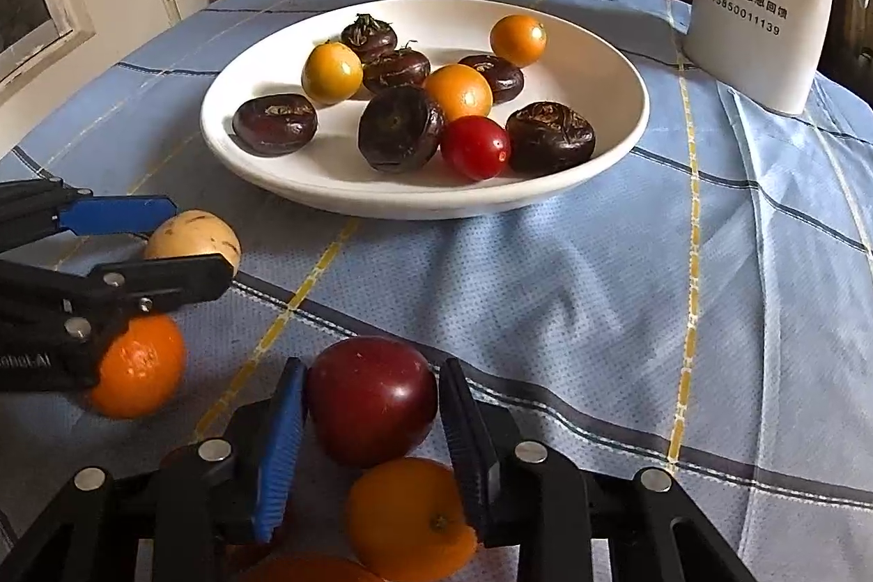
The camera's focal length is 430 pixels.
open gripper how much for the red tomato @ (x=474, y=144), in cm? Roughly is fine. Digits only. -> 3
What's farther from the viewpoint: the orange @ (x=408, y=531) or the white plate @ (x=579, y=72)? -> white plate
In this picture, how far from the camera is the red fruit @ (x=370, y=389), in cm? Roughly is fine. Digits only. -> 11
